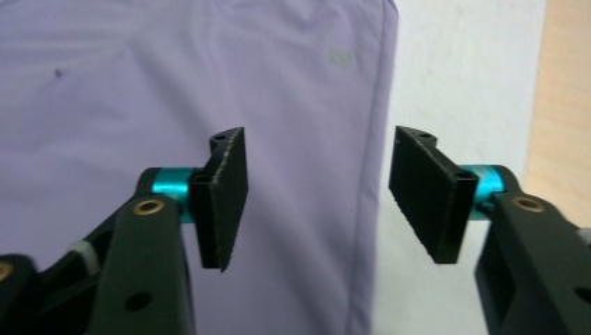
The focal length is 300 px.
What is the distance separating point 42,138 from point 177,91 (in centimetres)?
8.8

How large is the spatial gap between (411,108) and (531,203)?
126 mm

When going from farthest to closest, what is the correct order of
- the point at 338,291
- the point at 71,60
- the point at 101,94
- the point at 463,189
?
the point at 71,60 → the point at 101,94 → the point at 338,291 → the point at 463,189

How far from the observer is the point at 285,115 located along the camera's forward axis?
0.629 ft

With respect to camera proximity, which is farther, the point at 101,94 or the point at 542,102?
the point at 101,94

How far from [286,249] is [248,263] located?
1.8 centimetres

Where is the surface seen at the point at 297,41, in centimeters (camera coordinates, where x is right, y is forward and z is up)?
(0.2, 24.2, 10.1)

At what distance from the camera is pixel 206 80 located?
0.716ft

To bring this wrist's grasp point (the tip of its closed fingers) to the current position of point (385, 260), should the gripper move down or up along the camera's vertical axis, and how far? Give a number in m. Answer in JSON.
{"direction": "down", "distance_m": 0.034}

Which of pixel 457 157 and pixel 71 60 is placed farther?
pixel 71 60

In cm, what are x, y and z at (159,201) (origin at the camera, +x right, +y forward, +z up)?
(-3.1, 7.0, -0.8)

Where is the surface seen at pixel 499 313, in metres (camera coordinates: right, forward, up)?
(0.047, 0.068, -0.033)

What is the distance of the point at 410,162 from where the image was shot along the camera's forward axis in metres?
0.098

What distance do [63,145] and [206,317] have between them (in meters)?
0.146

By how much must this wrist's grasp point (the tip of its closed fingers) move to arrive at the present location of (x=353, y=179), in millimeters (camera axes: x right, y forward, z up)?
(22, 47, 0)

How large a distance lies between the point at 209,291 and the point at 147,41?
22.2 cm

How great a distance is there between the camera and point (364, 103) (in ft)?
0.636

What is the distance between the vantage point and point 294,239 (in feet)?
0.463

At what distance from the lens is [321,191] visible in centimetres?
15.6

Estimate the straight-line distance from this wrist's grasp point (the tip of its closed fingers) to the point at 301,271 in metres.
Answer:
0.044

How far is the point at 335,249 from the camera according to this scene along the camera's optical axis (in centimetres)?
13.7

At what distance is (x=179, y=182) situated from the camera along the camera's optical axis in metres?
0.079

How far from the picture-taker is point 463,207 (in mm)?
77

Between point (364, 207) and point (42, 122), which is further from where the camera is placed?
point (42, 122)

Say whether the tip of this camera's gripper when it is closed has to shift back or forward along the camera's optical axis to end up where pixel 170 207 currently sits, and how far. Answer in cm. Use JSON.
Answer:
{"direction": "back", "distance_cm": 4.4}

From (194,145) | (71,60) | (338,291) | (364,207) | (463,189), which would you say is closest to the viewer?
(463,189)

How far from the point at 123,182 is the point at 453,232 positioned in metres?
0.164
